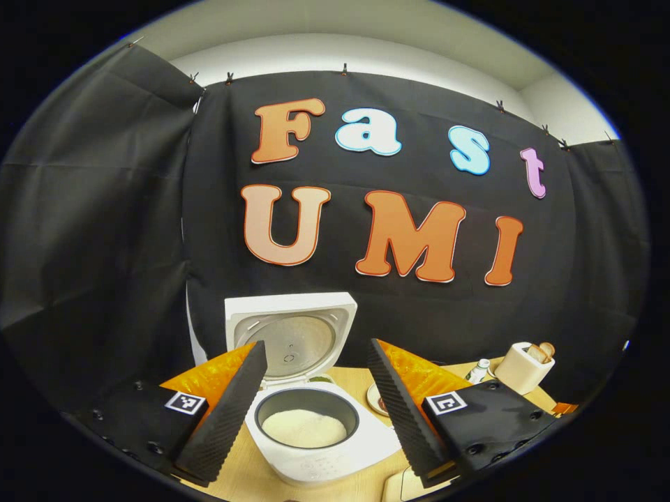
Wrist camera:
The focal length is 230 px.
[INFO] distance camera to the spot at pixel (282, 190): 0.709 m
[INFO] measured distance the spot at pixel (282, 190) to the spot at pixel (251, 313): 0.535 m
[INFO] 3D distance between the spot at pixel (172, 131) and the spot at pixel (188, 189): 0.288 m
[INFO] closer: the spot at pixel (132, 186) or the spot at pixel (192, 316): the spot at pixel (132, 186)
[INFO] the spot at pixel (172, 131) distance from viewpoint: 0.558 m
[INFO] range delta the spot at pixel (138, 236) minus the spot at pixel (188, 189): -0.214 m
